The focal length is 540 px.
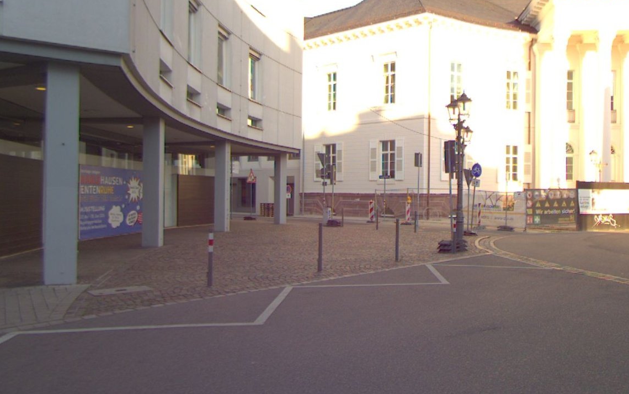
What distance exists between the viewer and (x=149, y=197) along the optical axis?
614 inches

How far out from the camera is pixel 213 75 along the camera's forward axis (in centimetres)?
2106

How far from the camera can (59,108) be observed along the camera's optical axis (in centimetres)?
932

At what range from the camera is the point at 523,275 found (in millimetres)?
9599

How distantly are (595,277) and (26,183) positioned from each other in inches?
519

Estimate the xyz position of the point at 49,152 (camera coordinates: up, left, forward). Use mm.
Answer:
(701, 4253, 9239)

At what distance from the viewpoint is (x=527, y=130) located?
39.0 meters

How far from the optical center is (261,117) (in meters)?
24.4

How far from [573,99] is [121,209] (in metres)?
32.2

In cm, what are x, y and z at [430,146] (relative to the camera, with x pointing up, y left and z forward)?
(327, -782, 3601)

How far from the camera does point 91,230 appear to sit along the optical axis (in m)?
17.8

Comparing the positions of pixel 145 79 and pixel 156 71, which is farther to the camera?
pixel 156 71

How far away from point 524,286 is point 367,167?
30.2 m

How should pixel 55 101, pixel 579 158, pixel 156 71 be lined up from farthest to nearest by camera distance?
pixel 579 158, pixel 156 71, pixel 55 101

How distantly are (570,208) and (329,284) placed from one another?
2266 cm

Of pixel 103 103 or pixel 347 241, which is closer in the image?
pixel 103 103

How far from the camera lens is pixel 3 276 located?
965 cm

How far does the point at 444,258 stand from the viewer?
12277 millimetres

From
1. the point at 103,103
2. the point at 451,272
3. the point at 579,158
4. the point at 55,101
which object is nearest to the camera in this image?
the point at 55,101

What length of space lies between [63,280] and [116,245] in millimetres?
5747

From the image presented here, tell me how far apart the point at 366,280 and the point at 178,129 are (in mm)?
12083

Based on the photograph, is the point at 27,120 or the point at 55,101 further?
the point at 27,120

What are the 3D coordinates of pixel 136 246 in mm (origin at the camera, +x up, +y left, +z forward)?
(-1234, 4547, 14530)
